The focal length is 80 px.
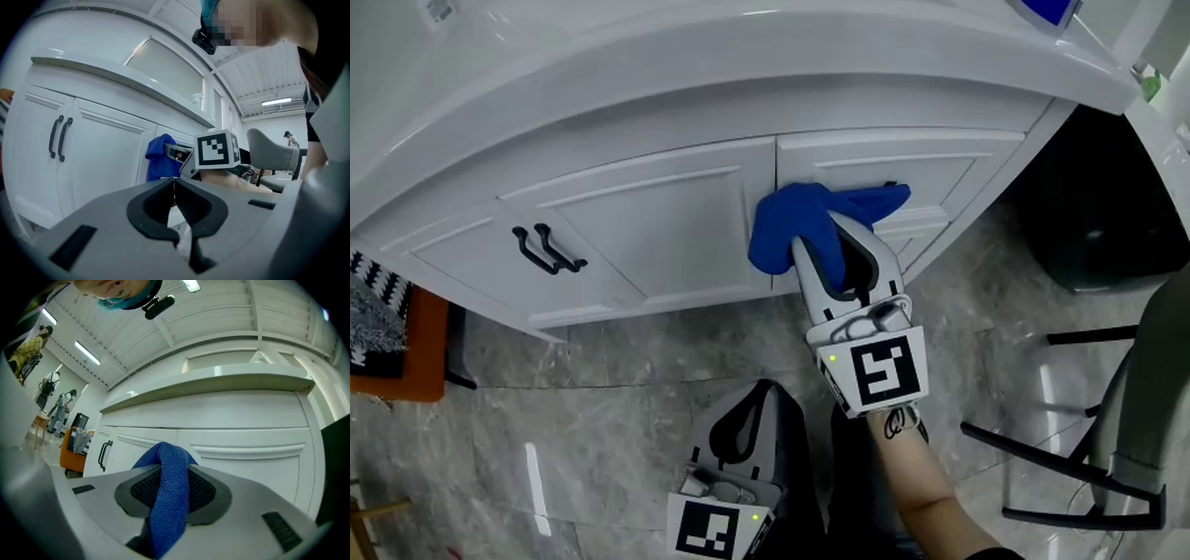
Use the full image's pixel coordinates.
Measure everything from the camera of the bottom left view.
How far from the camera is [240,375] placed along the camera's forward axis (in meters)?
0.120

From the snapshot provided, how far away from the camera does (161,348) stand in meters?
1.607

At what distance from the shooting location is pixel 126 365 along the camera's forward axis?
2186mm

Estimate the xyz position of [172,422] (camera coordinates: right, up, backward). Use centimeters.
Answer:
(-0.4, -0.2, -18.3)

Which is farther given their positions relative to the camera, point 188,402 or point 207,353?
point 207,353

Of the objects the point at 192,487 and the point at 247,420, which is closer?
the point at 192,487

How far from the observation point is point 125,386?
6.814ft

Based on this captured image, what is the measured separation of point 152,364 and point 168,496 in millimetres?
2542

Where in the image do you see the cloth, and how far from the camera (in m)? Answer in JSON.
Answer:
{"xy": [169, 493], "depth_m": 0.068}

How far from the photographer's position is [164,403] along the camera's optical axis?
0.734 ft

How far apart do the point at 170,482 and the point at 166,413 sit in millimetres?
157

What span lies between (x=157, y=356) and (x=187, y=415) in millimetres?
2244

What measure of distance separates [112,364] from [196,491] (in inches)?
135.69

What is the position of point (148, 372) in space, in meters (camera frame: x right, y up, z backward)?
(-0.652, 1.234, -1.796)

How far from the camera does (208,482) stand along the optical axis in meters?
0.060

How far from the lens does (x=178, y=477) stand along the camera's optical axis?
7.6 centimetres

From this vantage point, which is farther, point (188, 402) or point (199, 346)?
point (199, 346)

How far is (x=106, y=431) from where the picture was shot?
0.333 metres
